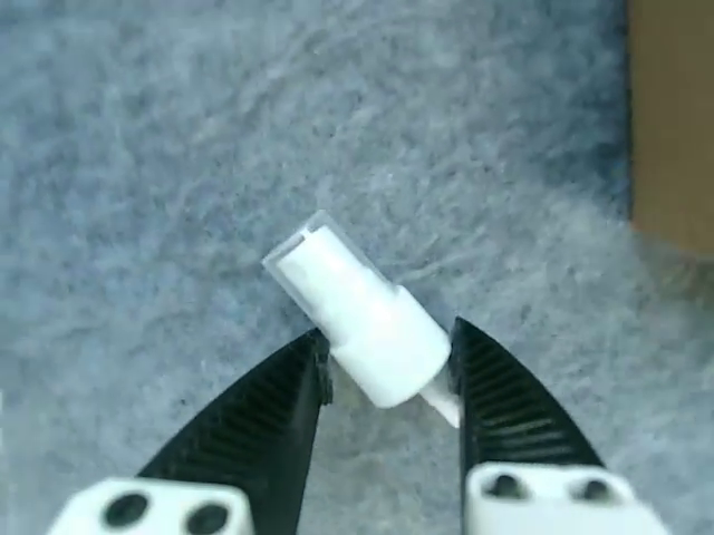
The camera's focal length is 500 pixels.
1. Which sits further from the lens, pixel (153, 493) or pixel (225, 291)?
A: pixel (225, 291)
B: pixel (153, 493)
A
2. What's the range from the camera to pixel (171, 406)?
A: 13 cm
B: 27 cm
A
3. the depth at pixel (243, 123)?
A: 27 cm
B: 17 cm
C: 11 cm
C
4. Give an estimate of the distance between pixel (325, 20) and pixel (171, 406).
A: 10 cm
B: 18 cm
A
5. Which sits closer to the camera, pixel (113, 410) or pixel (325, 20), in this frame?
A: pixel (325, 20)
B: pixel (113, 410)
A
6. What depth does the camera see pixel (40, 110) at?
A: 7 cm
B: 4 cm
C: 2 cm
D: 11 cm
D
